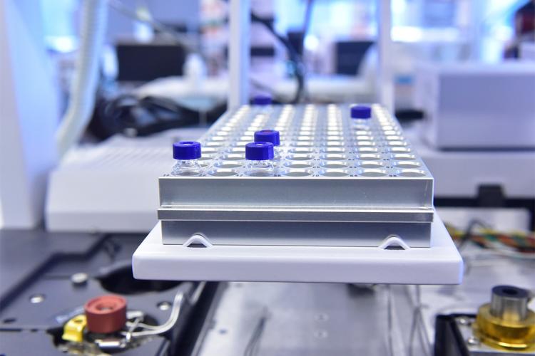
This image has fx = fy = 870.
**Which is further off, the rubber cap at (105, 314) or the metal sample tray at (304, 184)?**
the rubber cap

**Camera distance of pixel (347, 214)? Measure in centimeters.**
roughly 33.9 centimeters

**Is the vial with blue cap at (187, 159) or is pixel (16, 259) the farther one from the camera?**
pixel (16, 259)

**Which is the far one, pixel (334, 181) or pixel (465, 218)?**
pixel (465, 218)

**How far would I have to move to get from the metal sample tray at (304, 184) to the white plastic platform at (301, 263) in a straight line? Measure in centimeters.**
roughly 3.1 centimeters

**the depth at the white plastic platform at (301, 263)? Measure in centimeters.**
roughly 33.9 centimeters

